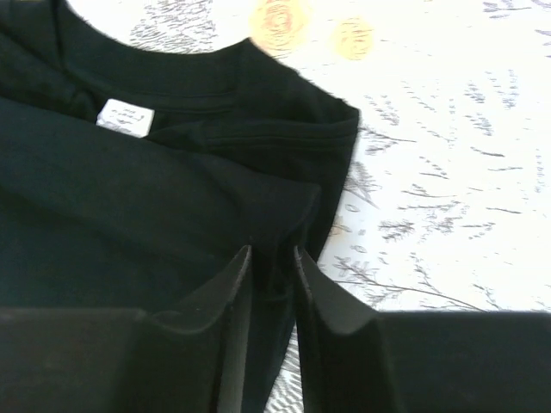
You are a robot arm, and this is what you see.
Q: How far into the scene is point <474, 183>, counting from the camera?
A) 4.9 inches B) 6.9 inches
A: B
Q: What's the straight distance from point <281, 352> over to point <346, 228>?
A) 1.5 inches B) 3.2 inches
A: B
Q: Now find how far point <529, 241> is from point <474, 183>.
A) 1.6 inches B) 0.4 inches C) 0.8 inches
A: A
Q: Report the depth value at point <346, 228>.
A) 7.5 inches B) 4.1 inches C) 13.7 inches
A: A
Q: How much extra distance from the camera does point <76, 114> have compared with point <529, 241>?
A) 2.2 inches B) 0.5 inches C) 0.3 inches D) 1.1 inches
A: D
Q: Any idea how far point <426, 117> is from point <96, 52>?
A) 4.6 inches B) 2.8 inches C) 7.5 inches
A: C
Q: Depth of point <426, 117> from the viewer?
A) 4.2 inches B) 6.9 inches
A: B
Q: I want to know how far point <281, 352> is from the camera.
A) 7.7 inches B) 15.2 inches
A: A
